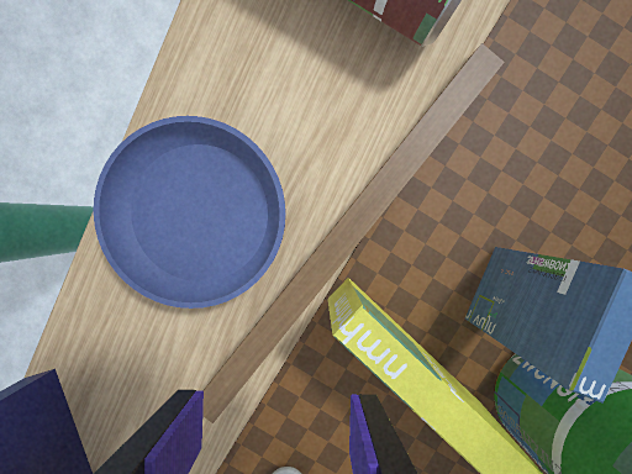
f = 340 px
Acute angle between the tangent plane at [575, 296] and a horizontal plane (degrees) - 90 degrees
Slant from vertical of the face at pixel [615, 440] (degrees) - 0 degrees
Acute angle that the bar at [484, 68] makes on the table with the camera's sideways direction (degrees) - 51 degrees
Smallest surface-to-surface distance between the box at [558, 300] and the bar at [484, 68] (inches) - 2.7 in
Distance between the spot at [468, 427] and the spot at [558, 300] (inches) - 2.6 in
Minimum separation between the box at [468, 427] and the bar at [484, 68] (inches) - 0.3 in
